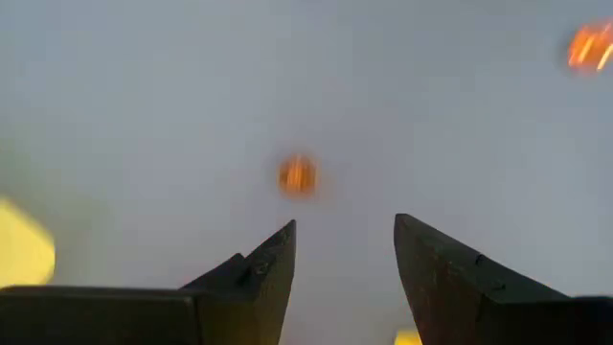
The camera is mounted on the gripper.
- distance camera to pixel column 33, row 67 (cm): 18.1
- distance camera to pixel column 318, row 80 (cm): 19.0
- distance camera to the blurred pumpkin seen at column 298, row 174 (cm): 18.4
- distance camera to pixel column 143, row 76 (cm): 18.4
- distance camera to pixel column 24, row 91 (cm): 18.1
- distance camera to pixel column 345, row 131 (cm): 19.2
